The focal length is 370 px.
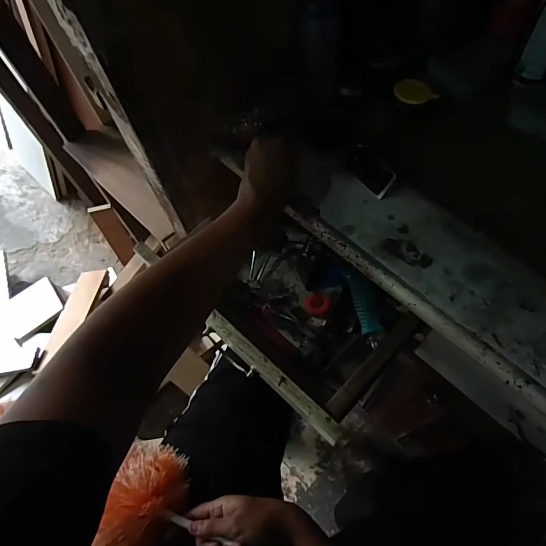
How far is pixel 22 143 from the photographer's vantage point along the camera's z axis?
1.962m

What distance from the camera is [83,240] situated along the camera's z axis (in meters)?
1.692

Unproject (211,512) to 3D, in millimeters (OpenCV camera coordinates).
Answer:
(-78, 314, 471)

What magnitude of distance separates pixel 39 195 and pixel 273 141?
5.650 ft

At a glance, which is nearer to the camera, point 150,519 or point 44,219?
point 150,519

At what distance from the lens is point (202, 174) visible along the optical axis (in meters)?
0.649

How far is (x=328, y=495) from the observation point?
102.6 centimetres

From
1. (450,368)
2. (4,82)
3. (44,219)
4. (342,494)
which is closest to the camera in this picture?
(450,368)

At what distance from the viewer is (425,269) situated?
0.459 meters

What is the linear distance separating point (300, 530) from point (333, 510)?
0.679 metres

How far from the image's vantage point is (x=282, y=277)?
634 mm

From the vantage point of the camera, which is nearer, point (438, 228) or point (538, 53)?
point (438, 228)

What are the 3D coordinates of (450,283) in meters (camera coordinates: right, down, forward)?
(0.228, 0.013, 0.447)

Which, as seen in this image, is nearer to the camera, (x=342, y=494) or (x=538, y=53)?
(x=538, y=53)

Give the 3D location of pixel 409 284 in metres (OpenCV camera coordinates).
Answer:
(0.174, 0.015, 0.448)

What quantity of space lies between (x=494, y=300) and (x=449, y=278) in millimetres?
60

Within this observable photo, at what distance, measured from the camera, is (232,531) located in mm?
437

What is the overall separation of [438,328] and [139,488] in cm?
43.0

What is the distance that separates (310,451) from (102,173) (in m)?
0.960

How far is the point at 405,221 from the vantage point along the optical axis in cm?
49.8

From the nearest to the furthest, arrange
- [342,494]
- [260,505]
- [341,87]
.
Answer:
[260,505] < [341,87] < [342,494]

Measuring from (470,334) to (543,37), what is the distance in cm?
46.7

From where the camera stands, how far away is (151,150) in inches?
21.81
